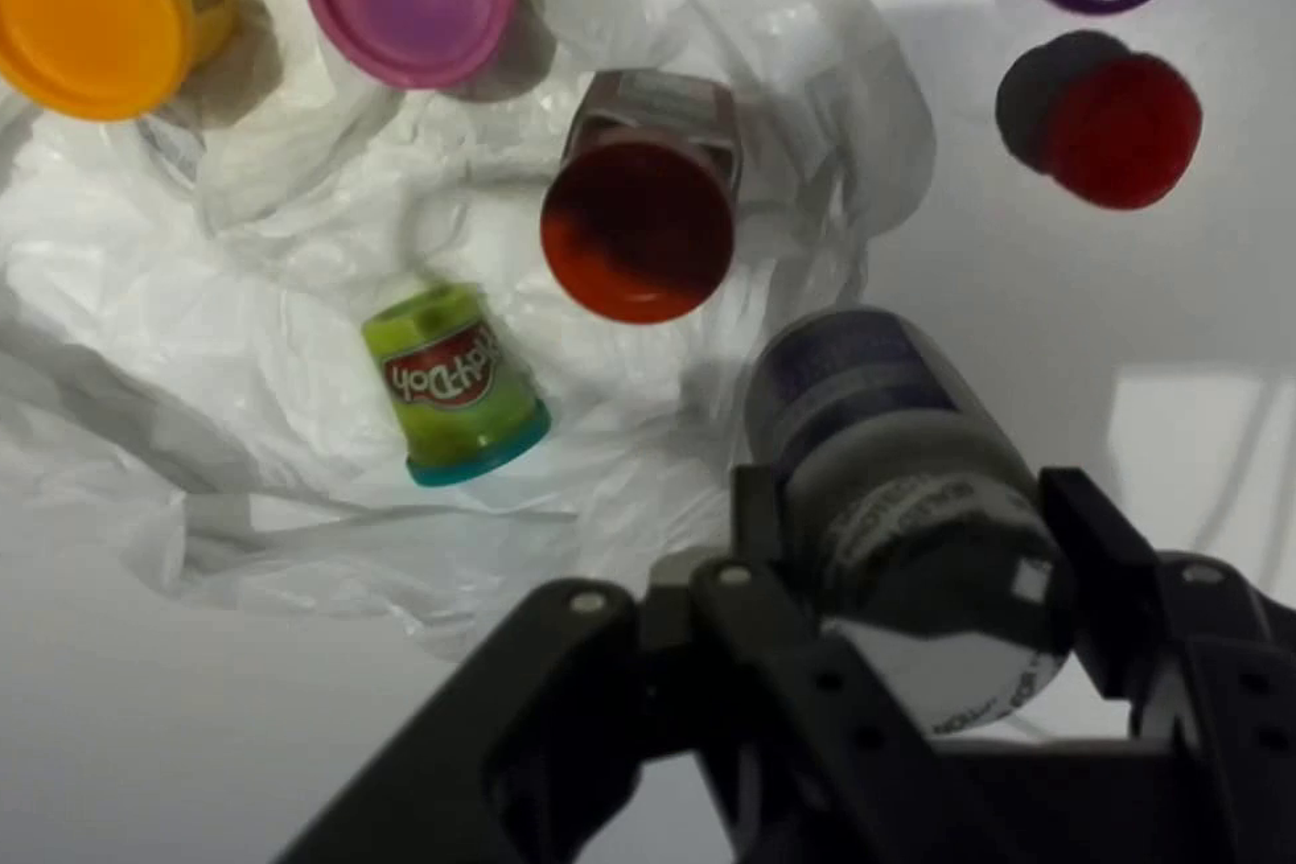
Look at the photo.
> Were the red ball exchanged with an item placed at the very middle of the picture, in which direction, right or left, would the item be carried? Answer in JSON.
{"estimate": "right"}
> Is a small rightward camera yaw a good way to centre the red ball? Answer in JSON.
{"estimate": "yes"}
